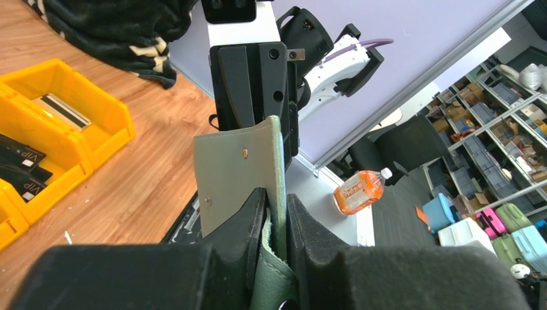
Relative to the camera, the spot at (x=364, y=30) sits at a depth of seventy-four centimetres.
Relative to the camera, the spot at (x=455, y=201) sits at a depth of three hundred ninety-eight centimetres.
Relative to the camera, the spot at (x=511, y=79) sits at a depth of four hundred sixty-three centimetres.
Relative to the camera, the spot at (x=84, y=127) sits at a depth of fifty-two centimetres.
